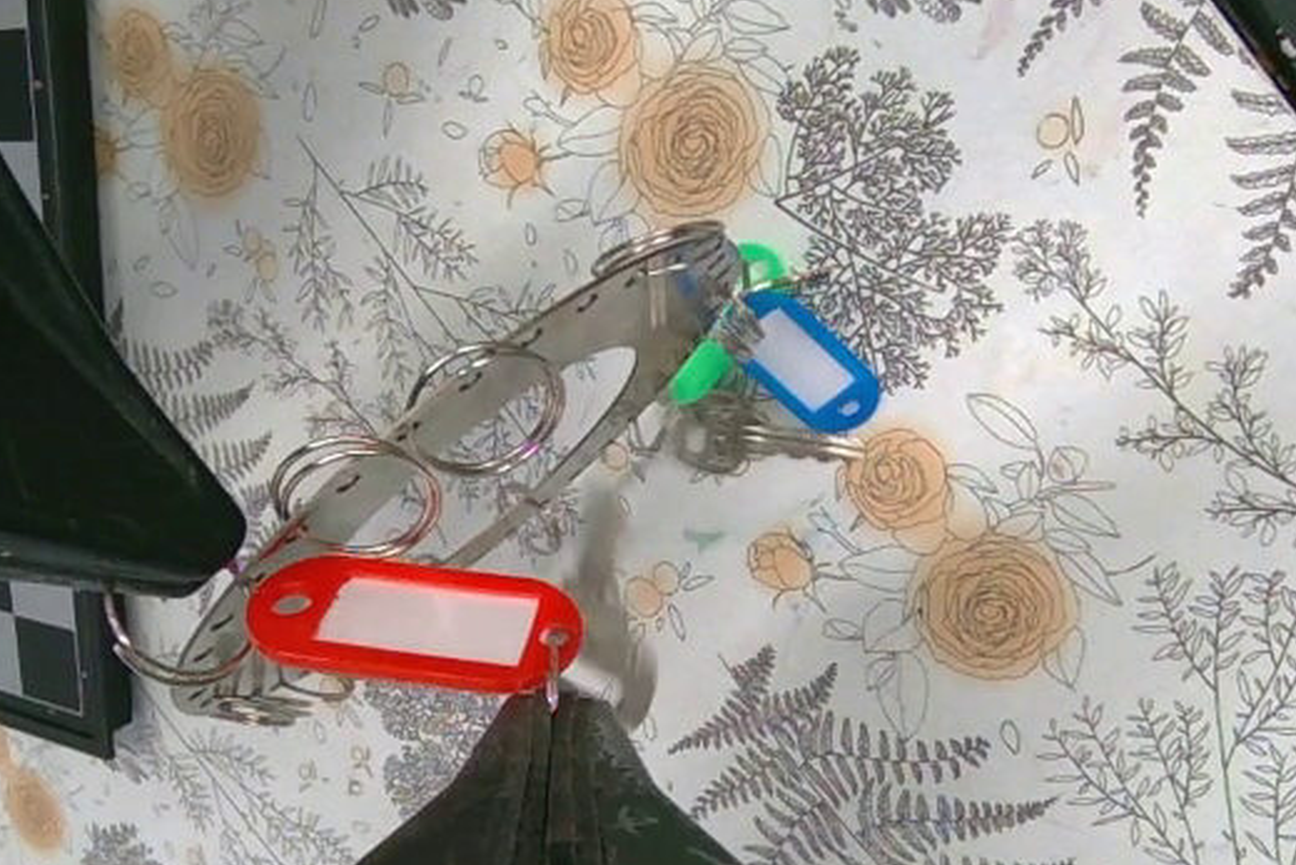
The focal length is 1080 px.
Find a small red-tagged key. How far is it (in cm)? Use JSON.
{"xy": [362, 616], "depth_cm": 15.1}
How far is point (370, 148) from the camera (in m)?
0.332
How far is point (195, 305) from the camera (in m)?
0.378
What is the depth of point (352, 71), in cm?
32.8
